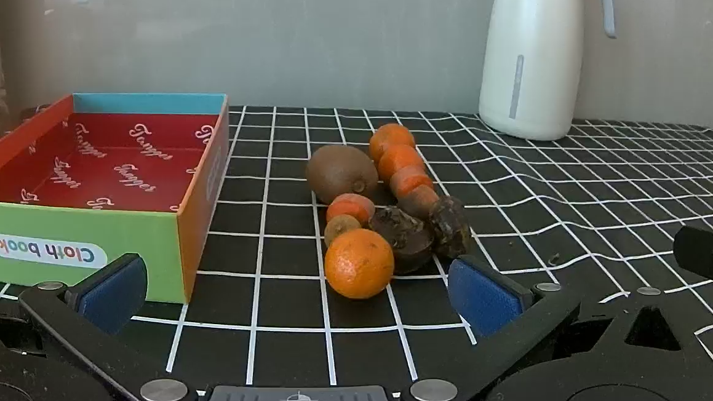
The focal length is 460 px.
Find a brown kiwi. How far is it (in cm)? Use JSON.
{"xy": [335, 168], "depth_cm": 34.6}
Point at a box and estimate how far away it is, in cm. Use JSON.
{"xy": [96, 179], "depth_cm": 37.9}
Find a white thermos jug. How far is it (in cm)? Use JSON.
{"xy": [533, 56], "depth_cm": 49.1}
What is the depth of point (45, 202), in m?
0.332
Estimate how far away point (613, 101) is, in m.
0.630
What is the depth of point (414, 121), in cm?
58.1
